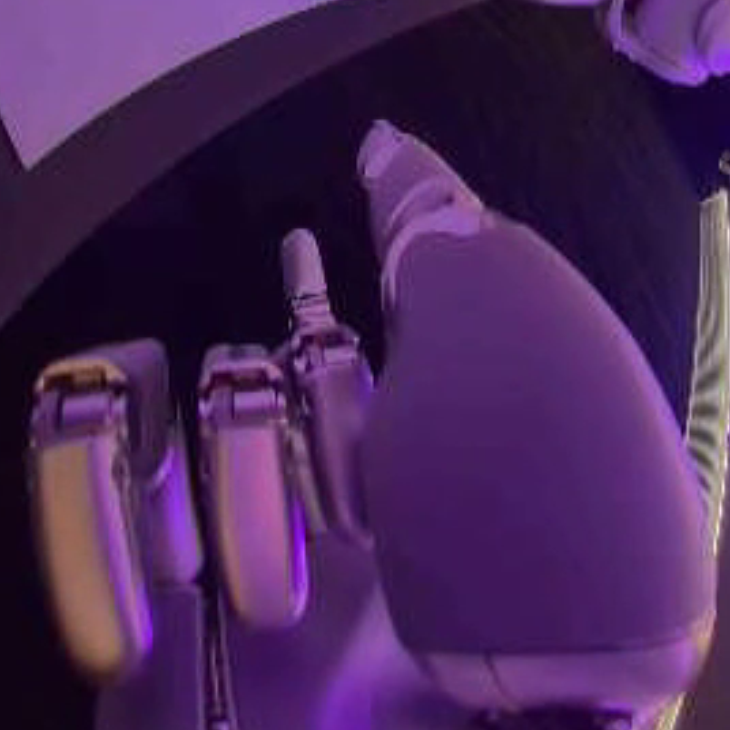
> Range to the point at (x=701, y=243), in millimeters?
1558 mm
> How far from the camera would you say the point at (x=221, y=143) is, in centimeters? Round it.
35 cm
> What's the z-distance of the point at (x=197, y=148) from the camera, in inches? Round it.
13 in
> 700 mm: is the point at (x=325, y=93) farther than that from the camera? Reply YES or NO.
NO
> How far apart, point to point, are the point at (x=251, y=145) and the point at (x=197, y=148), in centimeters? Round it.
6 cm
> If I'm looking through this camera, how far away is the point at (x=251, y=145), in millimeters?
368 mm
